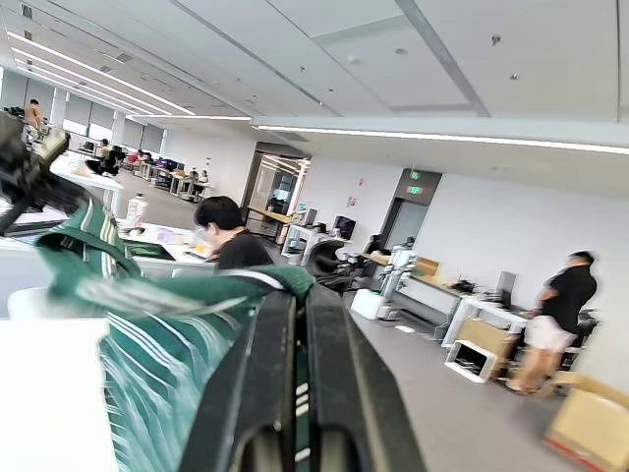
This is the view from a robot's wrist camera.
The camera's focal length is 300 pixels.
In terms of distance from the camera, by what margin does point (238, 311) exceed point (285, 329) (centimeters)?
3.8
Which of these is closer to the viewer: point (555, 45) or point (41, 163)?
point (41, 163)
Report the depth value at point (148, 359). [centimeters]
12.5
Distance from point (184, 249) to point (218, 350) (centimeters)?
144.8
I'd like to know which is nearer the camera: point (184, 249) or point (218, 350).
point (218, 350)
